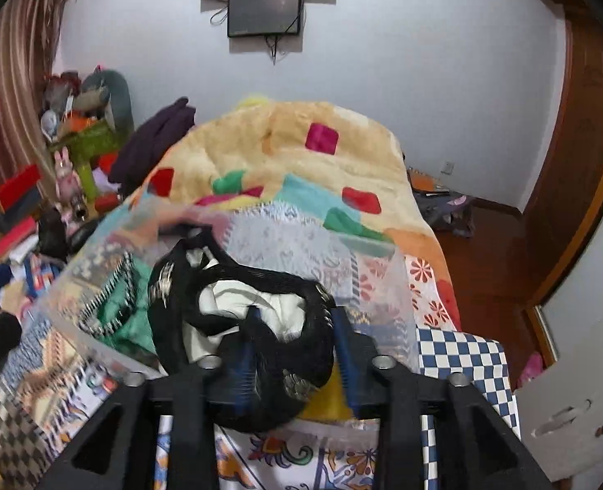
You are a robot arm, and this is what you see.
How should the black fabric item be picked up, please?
Gently pinch a fold of cloth and lift slowly.

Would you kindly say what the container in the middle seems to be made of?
Clear plastic.

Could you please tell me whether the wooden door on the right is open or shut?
It appears to be open.

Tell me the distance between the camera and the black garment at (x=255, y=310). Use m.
Roughly 0.106 meters.

